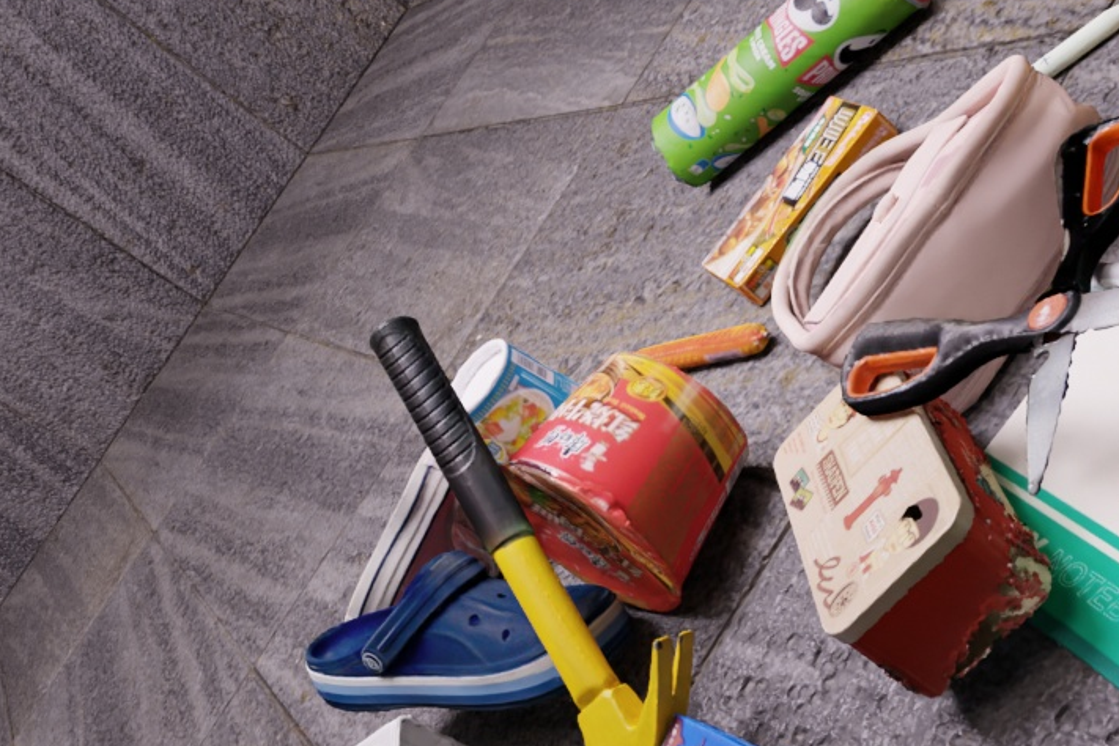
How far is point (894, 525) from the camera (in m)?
0.641
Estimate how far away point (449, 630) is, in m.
0.867
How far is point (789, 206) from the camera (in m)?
1.004
